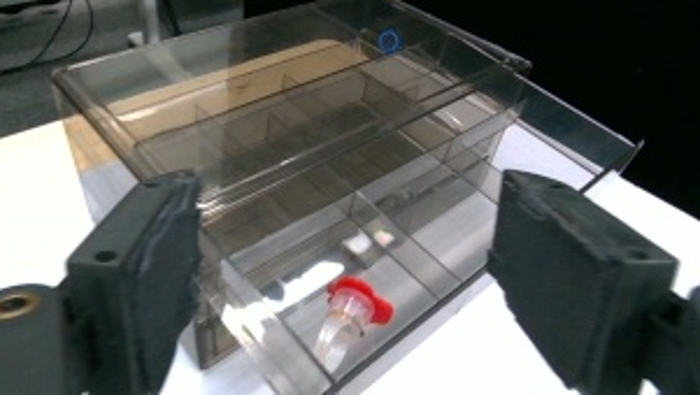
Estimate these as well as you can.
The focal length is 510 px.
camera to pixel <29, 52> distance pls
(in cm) The camera is separated from pixel <29, 52> by 167.0 cm.
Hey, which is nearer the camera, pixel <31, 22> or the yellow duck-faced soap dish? I'd need a view that shows the yellow duck-faced soap dish, and this one doesn't.
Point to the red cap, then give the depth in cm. <377, 307>, 18.8 cm
